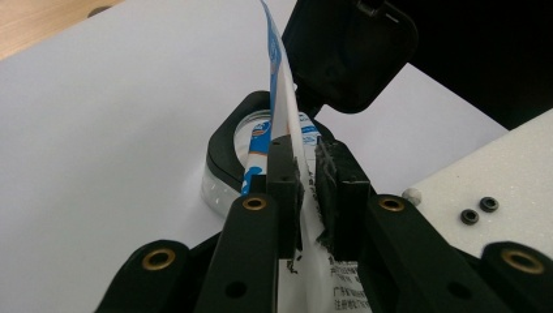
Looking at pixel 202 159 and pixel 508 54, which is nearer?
pixel 202 159

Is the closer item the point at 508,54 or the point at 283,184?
the point at 283,184

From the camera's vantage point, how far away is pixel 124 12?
30.7 cm

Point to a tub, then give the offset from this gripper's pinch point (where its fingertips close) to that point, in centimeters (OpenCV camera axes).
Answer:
(228, 146), offset (-3.9, -0.8, 6.2)

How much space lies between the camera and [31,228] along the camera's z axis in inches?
7.66

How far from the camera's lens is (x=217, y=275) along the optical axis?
0.052 m

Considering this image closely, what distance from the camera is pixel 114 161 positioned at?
0.231 meters

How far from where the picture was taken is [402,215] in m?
0.069

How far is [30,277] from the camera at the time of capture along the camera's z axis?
18.2cm

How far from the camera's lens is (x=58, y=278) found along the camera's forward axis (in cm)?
18.6

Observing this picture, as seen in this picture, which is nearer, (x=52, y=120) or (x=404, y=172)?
(x=52, y=120)

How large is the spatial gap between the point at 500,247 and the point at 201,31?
339 millimetres

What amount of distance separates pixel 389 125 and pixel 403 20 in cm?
20.6

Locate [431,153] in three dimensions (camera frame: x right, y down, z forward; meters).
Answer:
(0.186, -0.004, 0.340)

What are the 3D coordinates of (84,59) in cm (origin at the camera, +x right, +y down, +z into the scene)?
(-18.3, -9.2, 26.7)

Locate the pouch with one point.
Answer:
[283, 98]

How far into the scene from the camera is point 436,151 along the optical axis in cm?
34.3

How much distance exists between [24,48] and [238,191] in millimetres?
277

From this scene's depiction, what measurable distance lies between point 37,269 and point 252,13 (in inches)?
13.39
